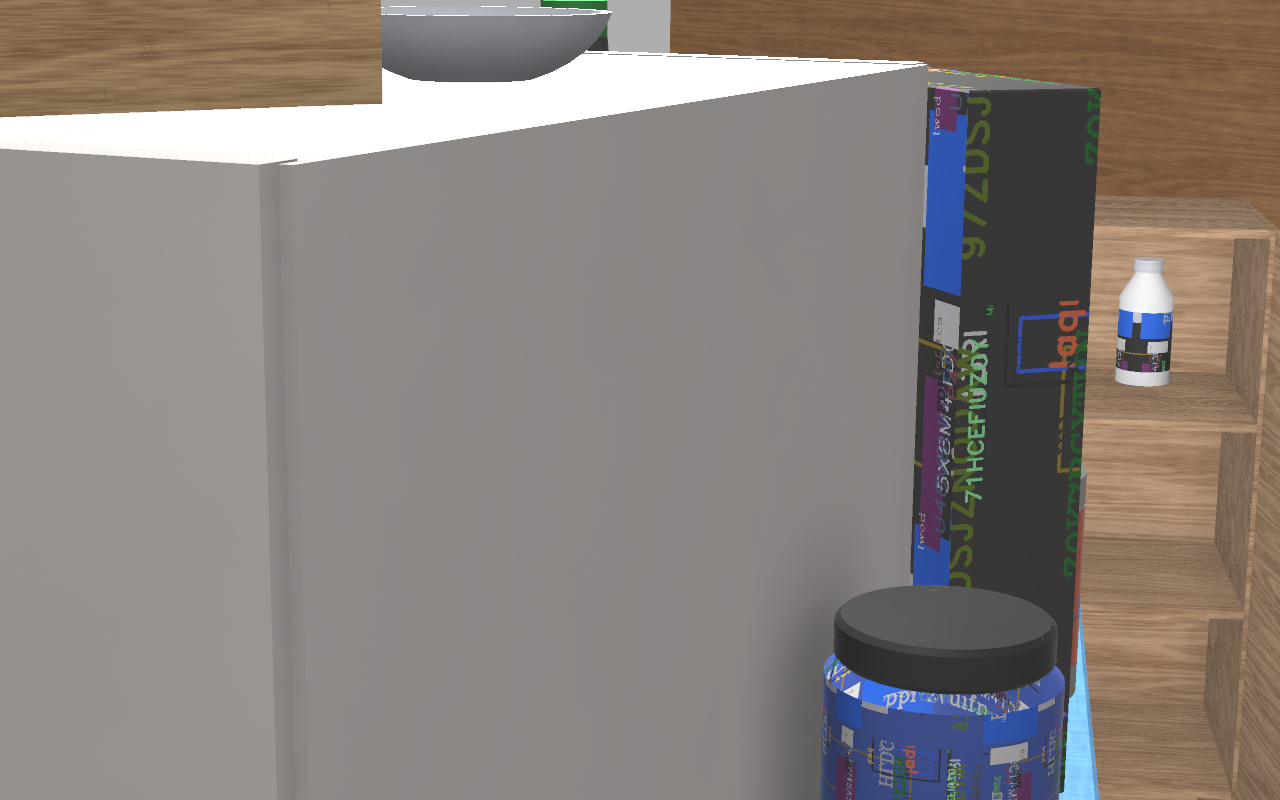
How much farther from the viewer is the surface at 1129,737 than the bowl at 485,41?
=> About 67.5 inches further away.
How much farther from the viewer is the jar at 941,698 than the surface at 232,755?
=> About 9.0 inches further away.
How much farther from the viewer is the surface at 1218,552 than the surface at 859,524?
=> About 63.5 inches further away.
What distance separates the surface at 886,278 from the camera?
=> Looks like 30.2 inches.
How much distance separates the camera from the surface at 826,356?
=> Around 28.3 inches.
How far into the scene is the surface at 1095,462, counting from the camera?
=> 95.4 inches from the camera.
